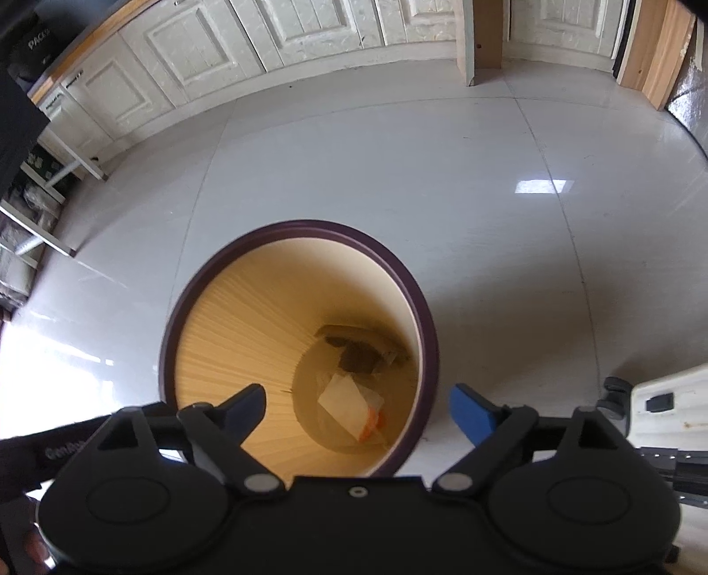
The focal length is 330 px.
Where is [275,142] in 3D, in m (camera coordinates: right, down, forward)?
(-0.209, -0.397, 0.704)

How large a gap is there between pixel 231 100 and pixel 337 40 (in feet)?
1.28

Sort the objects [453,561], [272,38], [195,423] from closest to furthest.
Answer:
1. [453,561]
2. [195,423]
3. [272,38]

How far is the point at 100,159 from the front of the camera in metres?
0.95

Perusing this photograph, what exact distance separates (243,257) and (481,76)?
0.77m

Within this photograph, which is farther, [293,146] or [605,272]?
[293,146]

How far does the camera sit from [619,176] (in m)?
0.48

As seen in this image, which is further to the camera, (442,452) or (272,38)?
(272,38)

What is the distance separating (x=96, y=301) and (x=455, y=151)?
3.164ft

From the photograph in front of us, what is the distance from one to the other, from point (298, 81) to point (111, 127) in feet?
2.42

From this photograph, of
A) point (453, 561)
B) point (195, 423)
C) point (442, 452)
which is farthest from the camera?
point (442, 452)

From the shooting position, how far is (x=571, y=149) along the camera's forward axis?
52.8 cm

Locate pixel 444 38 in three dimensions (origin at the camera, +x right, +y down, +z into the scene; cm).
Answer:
(21.6, -71.0, 63.4)

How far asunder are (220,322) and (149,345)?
404mm

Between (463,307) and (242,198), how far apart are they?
51.0 centimetres

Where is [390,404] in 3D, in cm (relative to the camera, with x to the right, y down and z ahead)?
(3.9, 13.0, 42.9)

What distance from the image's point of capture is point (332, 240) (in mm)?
273

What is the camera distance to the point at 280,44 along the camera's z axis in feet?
2.16

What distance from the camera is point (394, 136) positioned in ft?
2.06

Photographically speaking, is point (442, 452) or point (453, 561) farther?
point (442, 452)

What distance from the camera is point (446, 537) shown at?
0.04m

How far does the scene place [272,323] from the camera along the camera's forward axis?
40.5cm

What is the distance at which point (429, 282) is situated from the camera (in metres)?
0.51
